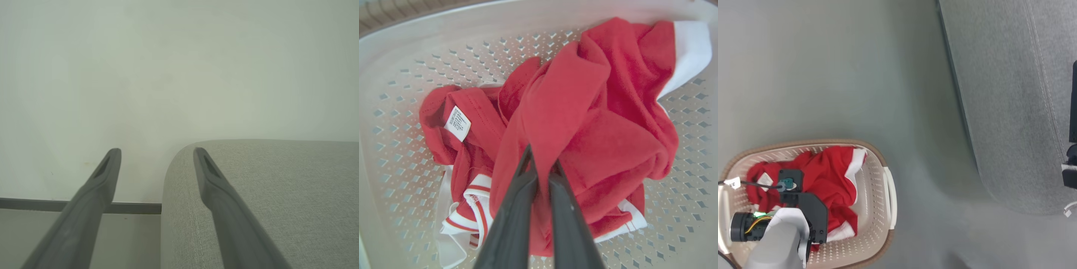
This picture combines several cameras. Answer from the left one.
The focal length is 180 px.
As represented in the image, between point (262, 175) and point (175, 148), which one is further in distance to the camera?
point (175, 148)

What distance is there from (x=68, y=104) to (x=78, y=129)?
0.070 metres

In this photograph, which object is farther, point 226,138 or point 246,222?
point 226,138

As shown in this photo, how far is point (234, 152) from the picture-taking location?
368 mm

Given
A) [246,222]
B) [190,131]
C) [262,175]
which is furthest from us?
[190,131]

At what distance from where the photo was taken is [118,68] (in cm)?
41.9

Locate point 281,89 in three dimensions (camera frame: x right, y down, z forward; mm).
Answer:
(242, -106, 456)

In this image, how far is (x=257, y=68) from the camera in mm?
435

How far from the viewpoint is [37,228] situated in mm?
520

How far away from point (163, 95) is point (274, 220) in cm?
34.1

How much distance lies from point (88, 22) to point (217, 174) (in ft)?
1.429

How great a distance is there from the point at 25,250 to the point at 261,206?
0.641m

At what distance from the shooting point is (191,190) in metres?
0.290

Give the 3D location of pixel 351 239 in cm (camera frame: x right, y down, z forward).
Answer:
(18.7, 11.3, 19.1)

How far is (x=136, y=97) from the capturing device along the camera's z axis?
447 millimetres

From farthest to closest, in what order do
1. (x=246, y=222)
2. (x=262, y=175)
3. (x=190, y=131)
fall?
(x=190, y=131), (x=262, y=175), (x=246, y=222)

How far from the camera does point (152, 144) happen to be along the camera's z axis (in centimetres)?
50.3

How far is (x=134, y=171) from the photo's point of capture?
21.22 inches

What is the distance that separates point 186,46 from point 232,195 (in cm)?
39.3

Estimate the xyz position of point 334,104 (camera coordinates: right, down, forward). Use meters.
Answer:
(0.386, -0.074, 0.475)

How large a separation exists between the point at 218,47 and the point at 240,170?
26.9cm

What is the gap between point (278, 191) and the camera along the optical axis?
0.261 m

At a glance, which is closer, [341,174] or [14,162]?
[341,174]
